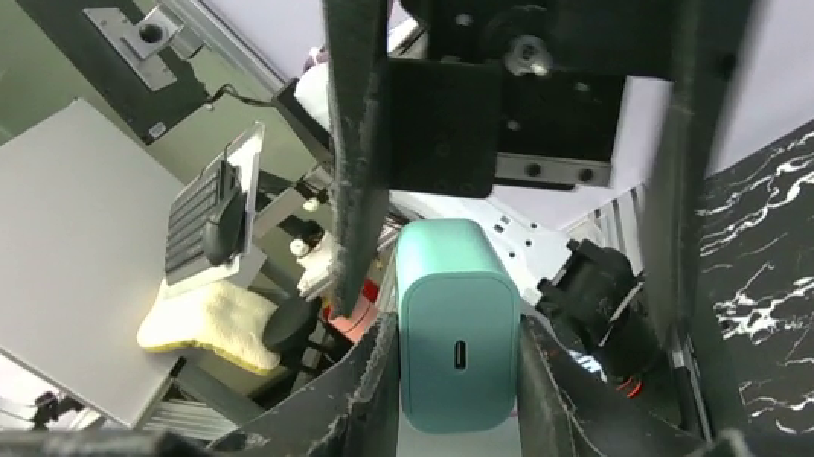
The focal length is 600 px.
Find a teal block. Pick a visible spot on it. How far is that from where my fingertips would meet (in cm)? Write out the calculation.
Where the fingertips would meet: pixel (460, 325), depth ≈ 14.9 cm
Teal block: pixel (458, 332), depth ≈ 13.6 cm
Ahead = object depth − fingertip depth = 13.6 − 14.9 = -1.3 cm
Right of the fingertips ≈ 0.0 cm
Down from the fingertips ≈ 0.0 cm
Straight-line distance = √(ahead² + right² + down²) = √((-1.3)² + 0.0² + 0.0²) = 1.3 cm
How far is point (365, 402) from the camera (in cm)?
10.0
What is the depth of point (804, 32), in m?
0.685
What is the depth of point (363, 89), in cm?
17.3
